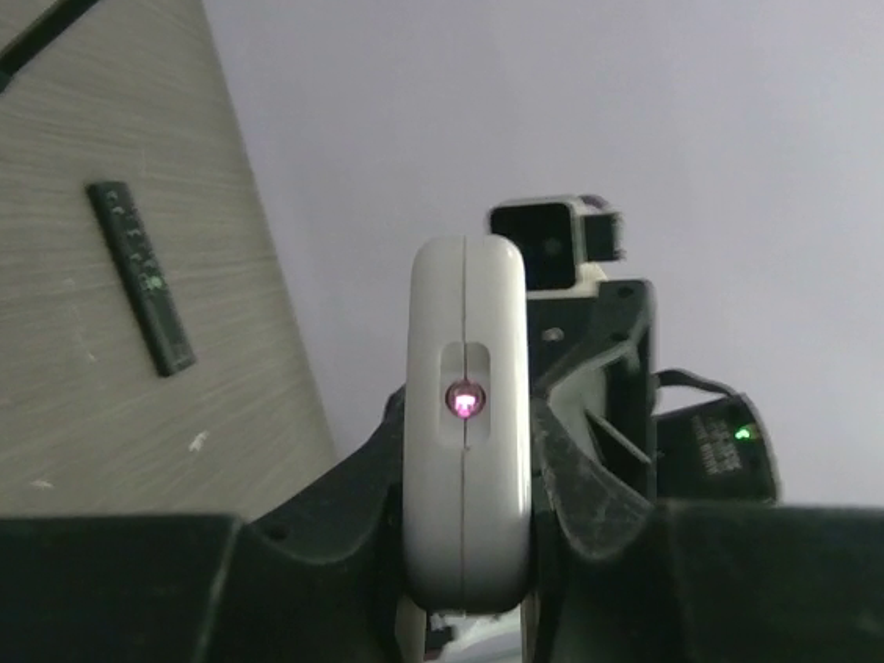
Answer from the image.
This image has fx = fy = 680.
From one end to the other, the white remote control at (x=466, y=384) is roughly 5 cm.
